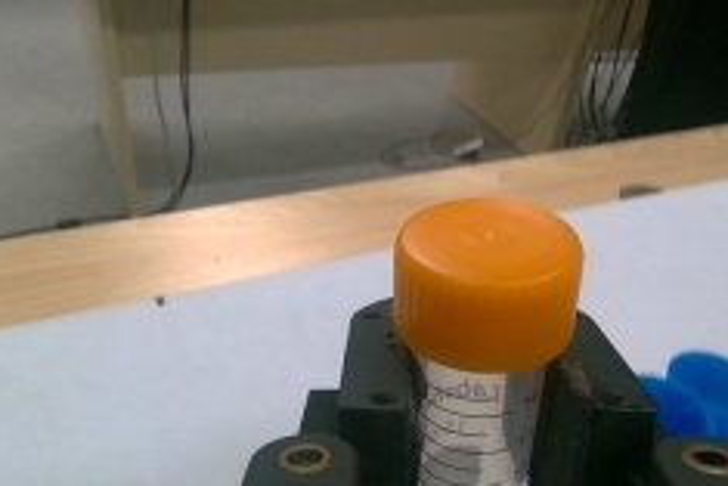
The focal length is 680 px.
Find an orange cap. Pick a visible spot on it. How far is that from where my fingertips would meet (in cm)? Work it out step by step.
Where the fingertips would meet: at (455, 358), depth ≈ 11.2 cm
Orange cap: at (491, 252), depth ≈ 8.6 cm
Ahead = object depth - fingertip depth = 8.6 - 11.2 = -2.6 cm
Right of the fingertips ≈ 0.2 cm
Down from the fingertips ≈ -1.4 cm
Distance = √(ahead² + right² + down²) = √((-2.6)² + 0.2² + (-1.4)²) = 3.0 cm
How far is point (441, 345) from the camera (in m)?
0.087
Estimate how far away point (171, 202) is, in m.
1.601
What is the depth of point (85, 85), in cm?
210.4
